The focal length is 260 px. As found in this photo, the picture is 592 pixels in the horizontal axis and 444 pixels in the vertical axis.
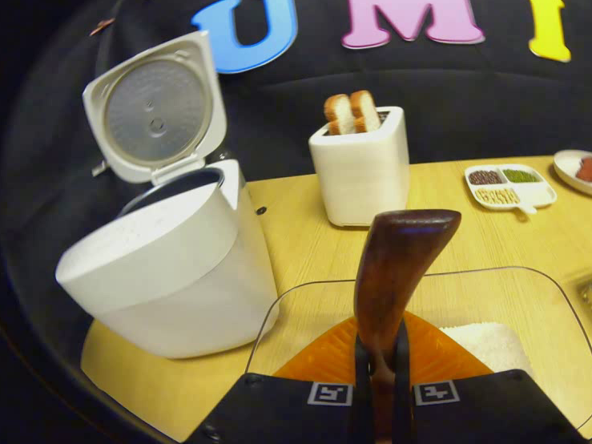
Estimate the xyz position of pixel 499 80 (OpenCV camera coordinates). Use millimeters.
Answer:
(455, -390, 377)

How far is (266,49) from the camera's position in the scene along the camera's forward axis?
513 mm

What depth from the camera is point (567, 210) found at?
23.0cm

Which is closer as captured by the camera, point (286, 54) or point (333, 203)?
point (333, 203)

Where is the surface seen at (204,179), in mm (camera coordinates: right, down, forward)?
(-142, -66, 368)

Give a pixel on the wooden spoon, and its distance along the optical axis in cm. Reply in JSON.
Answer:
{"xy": [395, 268], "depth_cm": 7.6}

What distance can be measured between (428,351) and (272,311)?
18.3 centimetres

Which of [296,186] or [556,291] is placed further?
[296,186]

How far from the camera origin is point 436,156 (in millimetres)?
560

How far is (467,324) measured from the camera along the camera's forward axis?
0.175m

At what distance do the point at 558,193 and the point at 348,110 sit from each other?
1.322ft

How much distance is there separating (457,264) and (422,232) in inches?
10.08

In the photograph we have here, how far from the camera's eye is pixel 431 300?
0.782 ft

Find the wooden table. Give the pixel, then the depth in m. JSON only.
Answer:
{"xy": [298, 244], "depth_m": 0.407}

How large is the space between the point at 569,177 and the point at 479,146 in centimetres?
28.7

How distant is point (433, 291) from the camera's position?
0.812ft

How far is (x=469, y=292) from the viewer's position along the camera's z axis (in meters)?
0.223

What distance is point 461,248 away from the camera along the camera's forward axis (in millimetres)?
281

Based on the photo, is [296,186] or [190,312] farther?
[296,186]
